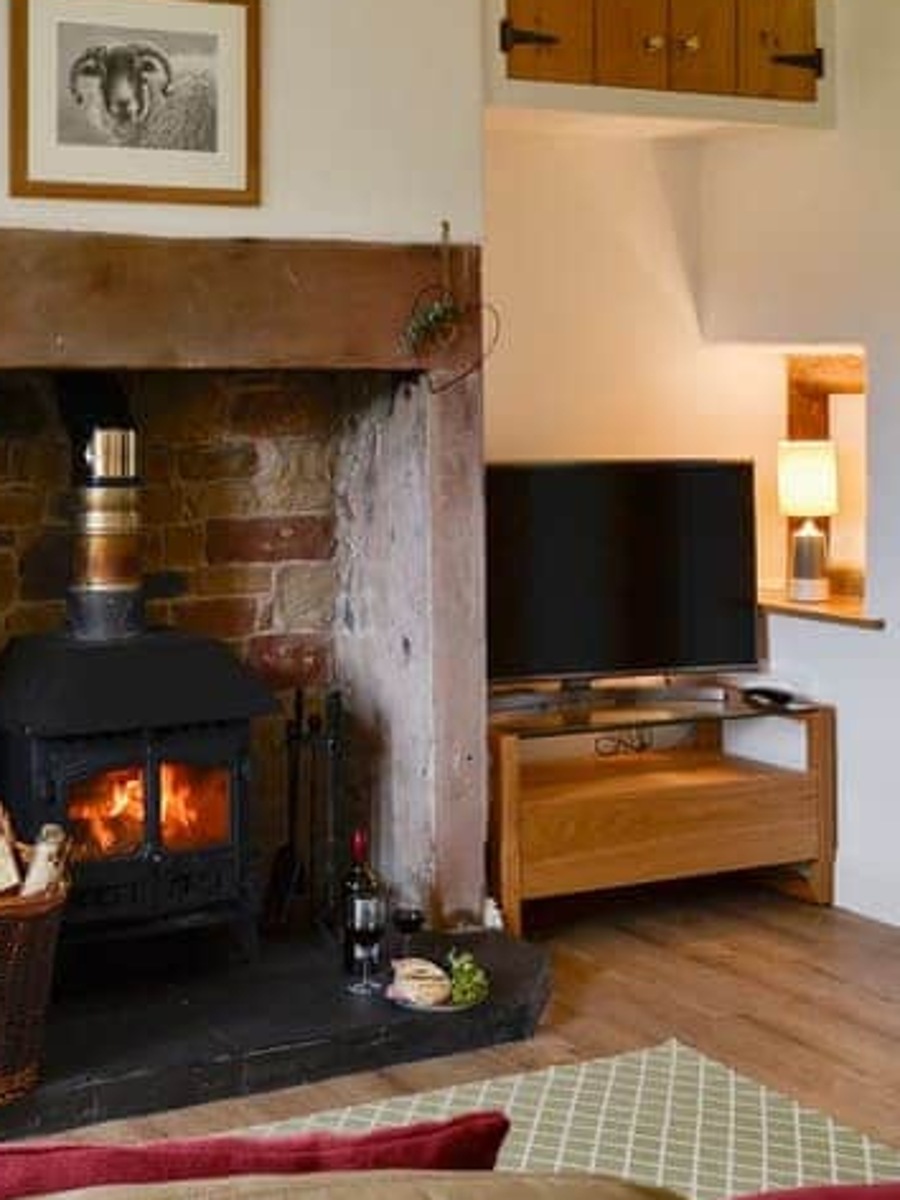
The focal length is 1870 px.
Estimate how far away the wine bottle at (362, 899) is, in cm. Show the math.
Endpoints: (364, 830), (364, 990)
True span ≈ 36.0 cm
Apparent span = 990 − 830 = 160 px
Distance from the camera = focal length × true span / apparent span = 1870 × 36.0 / 160 = 420.8 cm
